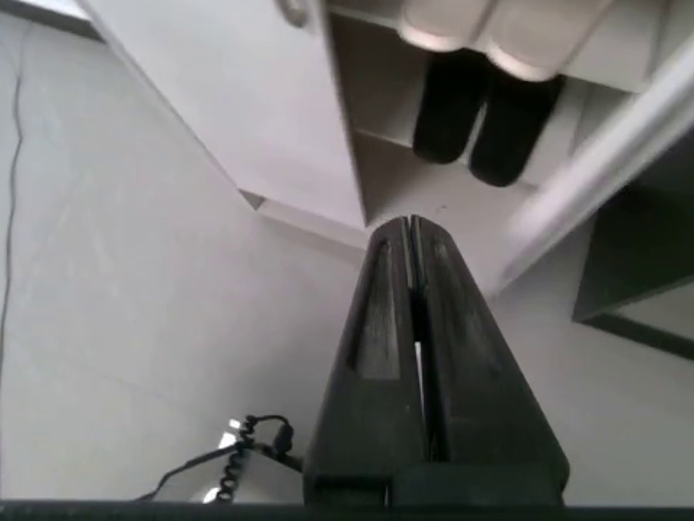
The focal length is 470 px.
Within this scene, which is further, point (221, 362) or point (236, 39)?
point (221, 362)

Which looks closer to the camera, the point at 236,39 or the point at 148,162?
the point at 236,39

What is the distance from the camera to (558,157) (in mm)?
713

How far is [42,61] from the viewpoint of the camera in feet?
4.450

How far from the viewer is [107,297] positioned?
121.7 centimetres

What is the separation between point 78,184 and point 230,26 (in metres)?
1.059

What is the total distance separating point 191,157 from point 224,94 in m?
0.740

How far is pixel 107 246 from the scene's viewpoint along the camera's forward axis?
1.238 m

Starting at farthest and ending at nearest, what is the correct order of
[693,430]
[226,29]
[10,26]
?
1. [10,26]
2. [693,430]
3. [226,29]

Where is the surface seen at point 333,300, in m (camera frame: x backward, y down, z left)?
(-1.112, 0.093, 0.031)

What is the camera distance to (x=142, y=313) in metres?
1.194

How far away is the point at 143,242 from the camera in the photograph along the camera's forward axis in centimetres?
122.3

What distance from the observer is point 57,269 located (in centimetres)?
125.4

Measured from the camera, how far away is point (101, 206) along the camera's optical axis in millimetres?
1263

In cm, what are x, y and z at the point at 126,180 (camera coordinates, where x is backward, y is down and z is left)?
(-126.4, -21.1, 57.6)

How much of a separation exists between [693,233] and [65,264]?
135.7 cm

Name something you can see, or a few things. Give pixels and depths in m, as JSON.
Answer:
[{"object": "black slippers", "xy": [448, 116], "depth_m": 0.734}]

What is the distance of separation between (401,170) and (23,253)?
101.7 cm
